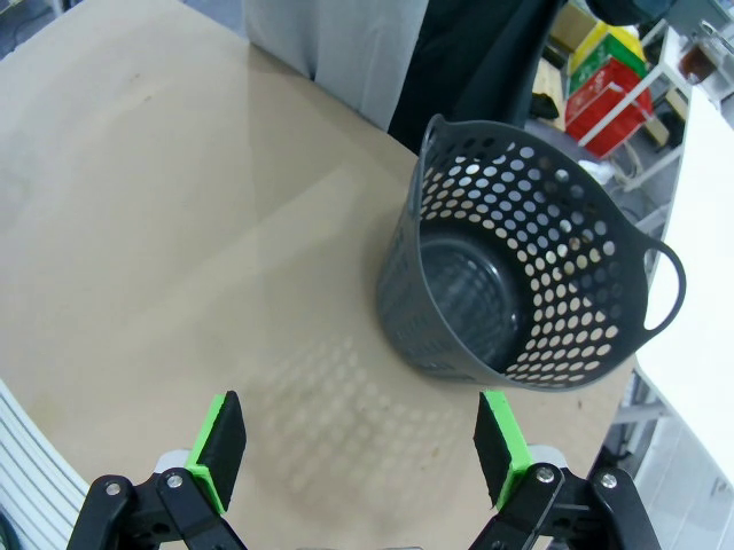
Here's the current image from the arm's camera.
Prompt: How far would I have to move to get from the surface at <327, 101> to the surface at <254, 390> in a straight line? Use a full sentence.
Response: In the real scene, the surface at <327, 101> and the surface at <254, 390> are separated by 16.2 inches, point to point.

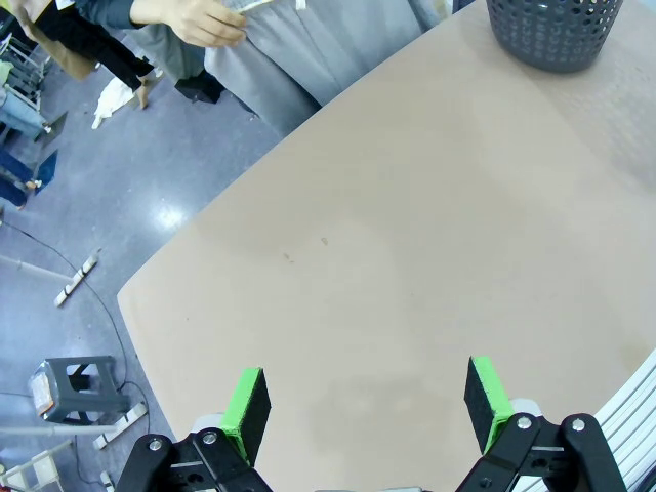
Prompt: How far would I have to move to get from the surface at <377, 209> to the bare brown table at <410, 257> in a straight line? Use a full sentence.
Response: In the real scene, the surface at <377, 209> and the bare brown table at <410, 257> are separated by 3.1 inches, point to point.

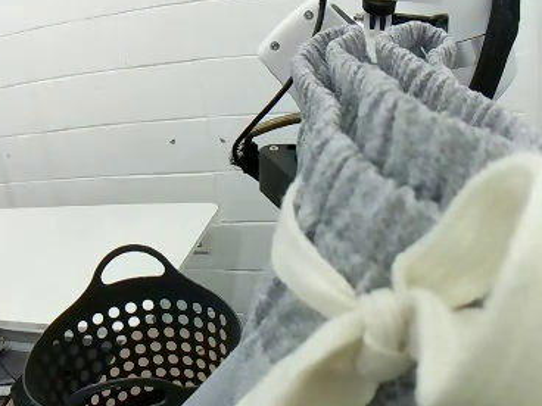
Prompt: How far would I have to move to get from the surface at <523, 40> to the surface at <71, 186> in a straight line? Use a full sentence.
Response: In the real scene, the surface at <523, 40> and the surface at <71, 186> are separated by 63.2 inches, point to point.

